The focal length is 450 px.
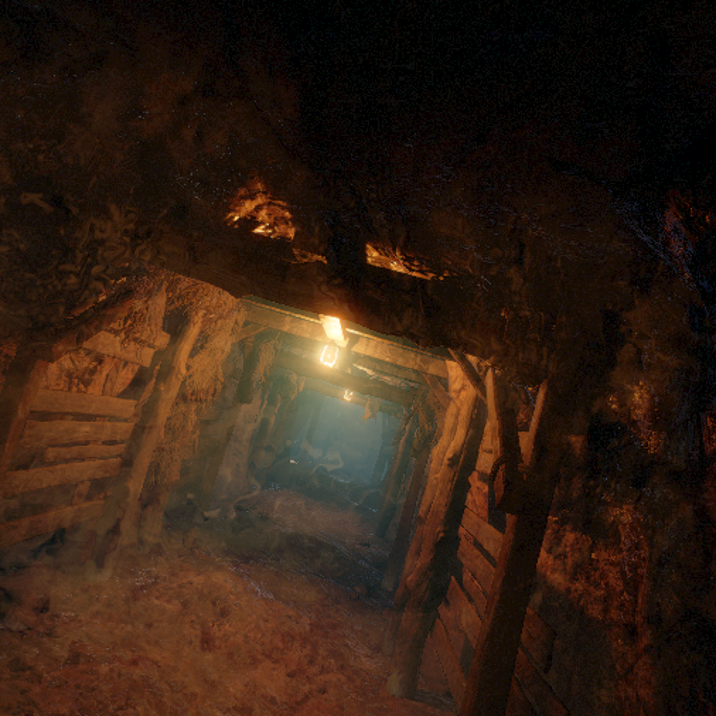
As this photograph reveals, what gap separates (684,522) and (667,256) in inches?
58.7

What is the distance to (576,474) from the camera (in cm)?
390

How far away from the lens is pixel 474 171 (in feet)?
8.77

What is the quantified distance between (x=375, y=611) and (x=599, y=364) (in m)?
6.48

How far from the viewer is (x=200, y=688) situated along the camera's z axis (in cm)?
455

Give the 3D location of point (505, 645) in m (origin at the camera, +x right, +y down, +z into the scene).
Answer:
(0.99, 1.95, 3.20)

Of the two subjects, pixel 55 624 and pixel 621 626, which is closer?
pixel 621 626

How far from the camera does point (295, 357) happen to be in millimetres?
10168

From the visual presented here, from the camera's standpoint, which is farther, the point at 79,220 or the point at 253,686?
the point at 253,686

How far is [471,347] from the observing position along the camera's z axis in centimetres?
334

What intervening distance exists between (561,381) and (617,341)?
1.92 ft

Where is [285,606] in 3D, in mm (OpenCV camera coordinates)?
(-1100, 3671, 6732)

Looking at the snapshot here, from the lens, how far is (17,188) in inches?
134

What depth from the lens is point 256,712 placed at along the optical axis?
14.5ft

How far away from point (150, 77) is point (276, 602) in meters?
6.77

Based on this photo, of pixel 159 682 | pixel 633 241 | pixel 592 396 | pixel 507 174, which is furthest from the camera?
pixel 159 682

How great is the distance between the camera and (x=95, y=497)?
20.6 feet

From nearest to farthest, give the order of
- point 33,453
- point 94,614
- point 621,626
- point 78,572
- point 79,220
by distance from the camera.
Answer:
point 621,626, point 79,220, point 33,453, point 94,614, point 78,572

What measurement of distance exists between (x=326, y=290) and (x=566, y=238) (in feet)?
5.46

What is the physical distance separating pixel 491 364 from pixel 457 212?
1.10 m

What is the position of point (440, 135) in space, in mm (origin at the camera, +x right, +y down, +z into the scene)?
(438, -1203, 2447)

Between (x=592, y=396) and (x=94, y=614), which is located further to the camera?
(x=94, y=614)

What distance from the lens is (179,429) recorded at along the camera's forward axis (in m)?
7.08
